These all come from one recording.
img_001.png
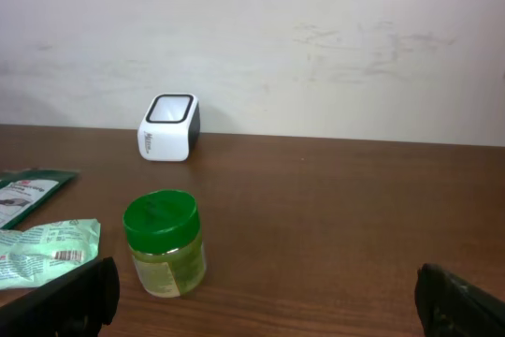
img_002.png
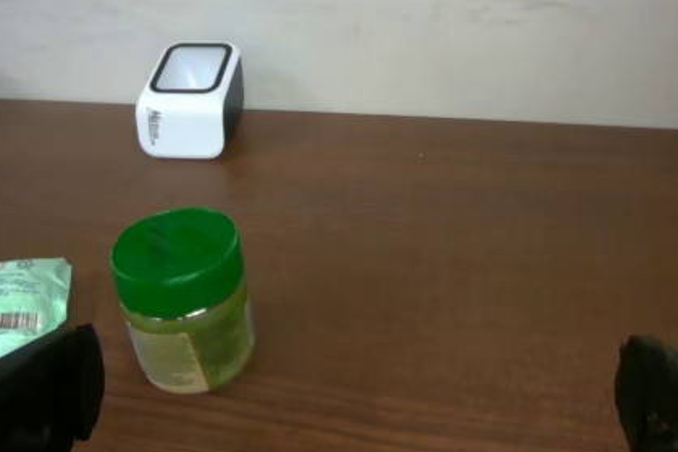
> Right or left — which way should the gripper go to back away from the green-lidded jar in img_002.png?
Right.
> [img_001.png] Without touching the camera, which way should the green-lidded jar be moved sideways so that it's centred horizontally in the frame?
Right.
